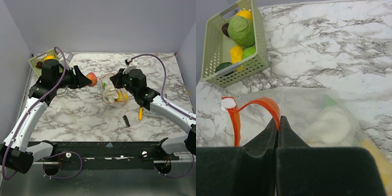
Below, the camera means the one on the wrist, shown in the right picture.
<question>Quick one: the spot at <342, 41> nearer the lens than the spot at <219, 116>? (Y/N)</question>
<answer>Y</answer>
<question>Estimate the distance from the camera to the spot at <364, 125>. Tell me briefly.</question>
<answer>Depth: 34.2cm.</answer>
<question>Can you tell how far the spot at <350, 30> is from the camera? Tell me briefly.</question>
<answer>Its depth is about 44.4cm.</answer>
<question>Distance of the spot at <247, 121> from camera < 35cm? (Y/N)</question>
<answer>N</answer>
